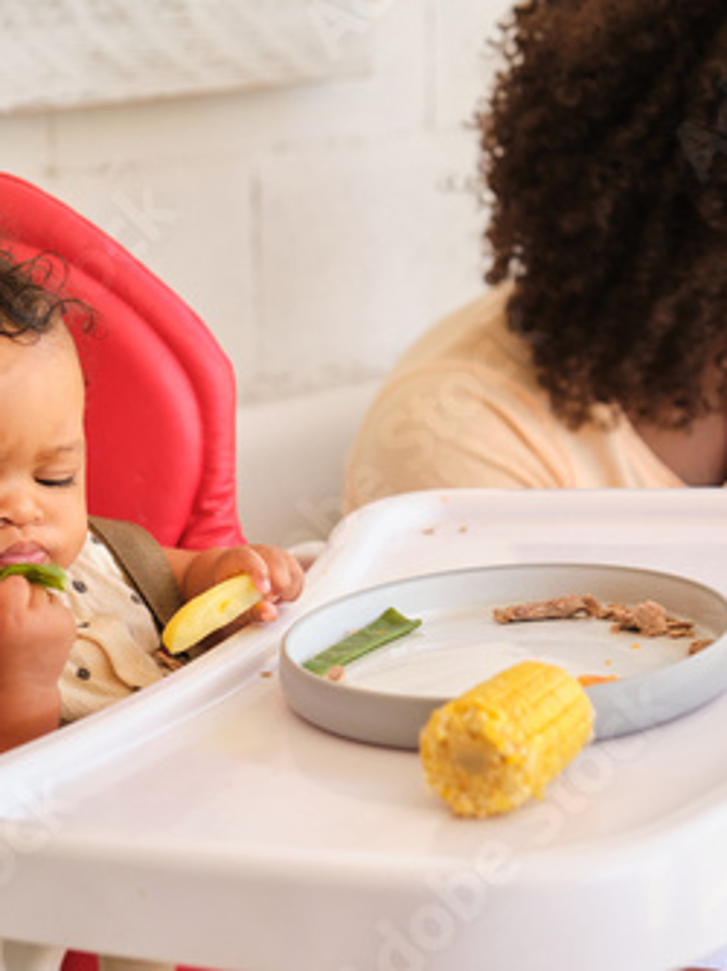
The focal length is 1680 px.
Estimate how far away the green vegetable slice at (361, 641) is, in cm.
101.9
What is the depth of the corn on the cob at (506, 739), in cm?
78.7
